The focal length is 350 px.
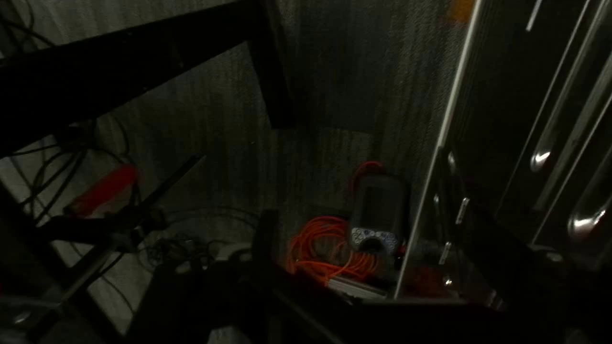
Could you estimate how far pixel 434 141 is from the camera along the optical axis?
3.368 ft

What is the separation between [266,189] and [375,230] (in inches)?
15.94

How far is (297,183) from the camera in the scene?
47.79 inches

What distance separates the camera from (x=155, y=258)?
160.4 cm

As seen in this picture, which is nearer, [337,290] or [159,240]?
[337,290]

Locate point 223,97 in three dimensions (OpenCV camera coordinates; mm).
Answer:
(-265, -240, 1098)

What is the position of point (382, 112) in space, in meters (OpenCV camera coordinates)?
(0.215, -0.178, 1.012)

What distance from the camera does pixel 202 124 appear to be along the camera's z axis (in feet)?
3.842

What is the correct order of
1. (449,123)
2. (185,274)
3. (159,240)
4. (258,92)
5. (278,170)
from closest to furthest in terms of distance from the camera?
(185,274), (449,123), (258,92), (278,170), (159,240)

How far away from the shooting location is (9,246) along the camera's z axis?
252mm

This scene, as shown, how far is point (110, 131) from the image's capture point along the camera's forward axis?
1271mm

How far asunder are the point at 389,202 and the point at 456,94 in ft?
1.466

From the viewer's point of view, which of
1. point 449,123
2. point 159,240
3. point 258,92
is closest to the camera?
point 449,123

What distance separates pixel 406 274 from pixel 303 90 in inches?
25.27

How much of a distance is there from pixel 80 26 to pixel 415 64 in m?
1.009

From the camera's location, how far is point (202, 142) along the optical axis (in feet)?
3.970

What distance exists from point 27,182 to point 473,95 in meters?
1.676

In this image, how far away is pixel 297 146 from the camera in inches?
44.65

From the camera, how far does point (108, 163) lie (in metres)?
1.359

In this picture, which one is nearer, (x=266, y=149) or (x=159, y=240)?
(x=266, y=149)

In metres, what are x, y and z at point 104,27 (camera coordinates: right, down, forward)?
(-0.615, -0.442, 1.063)

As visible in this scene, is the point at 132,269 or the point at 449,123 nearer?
the point at 449,123

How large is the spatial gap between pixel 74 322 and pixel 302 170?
3.026ft
